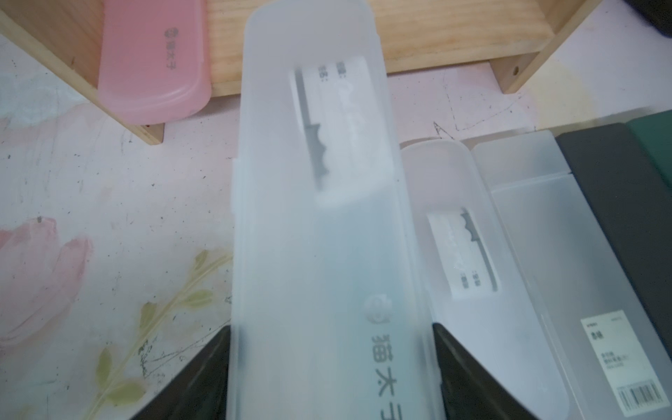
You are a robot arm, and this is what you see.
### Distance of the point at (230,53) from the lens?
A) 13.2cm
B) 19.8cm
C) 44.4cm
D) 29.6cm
B

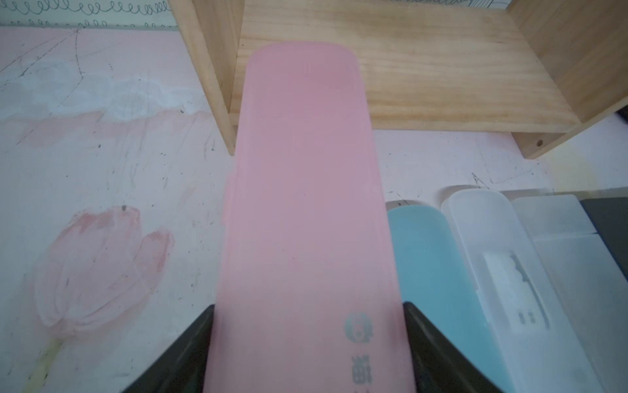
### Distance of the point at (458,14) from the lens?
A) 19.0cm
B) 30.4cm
B

